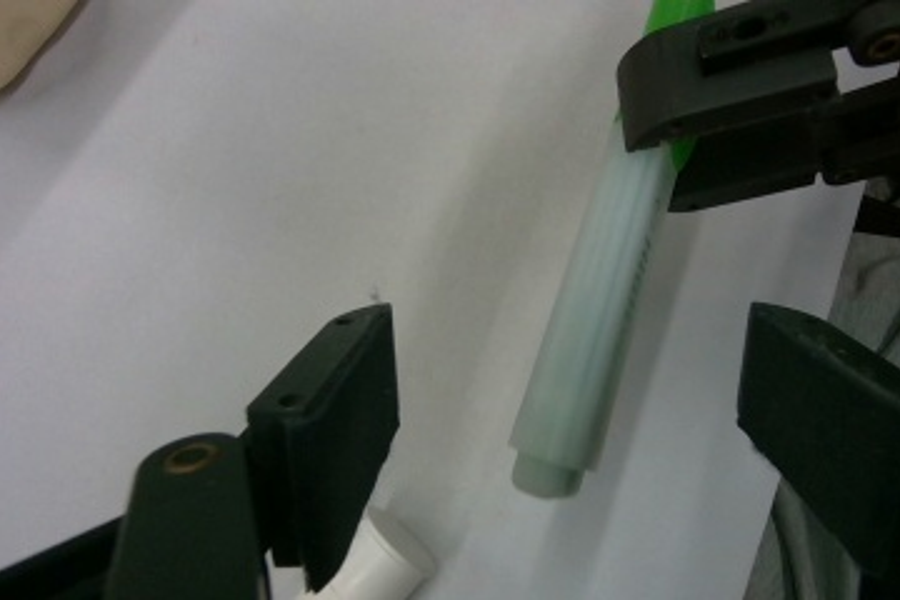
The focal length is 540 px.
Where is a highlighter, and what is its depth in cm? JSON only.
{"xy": [596, 326], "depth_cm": 10.5}
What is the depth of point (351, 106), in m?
0.207
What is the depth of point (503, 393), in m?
0.179
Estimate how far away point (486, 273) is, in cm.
19.1
